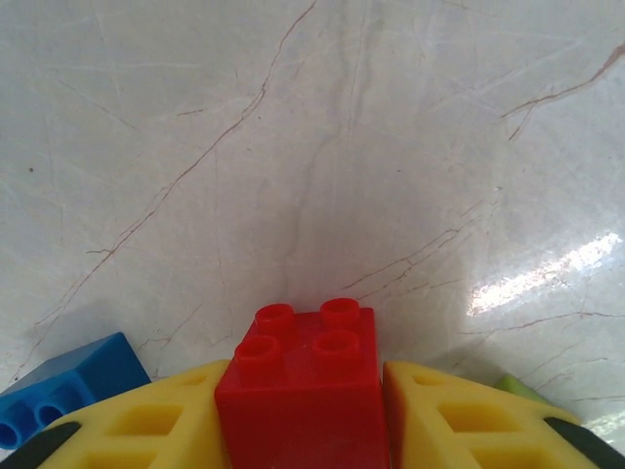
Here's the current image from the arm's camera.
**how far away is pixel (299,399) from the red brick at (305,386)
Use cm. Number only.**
0.3

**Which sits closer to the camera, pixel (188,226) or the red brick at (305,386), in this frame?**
red brick at (305,386)

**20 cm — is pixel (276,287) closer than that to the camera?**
yes

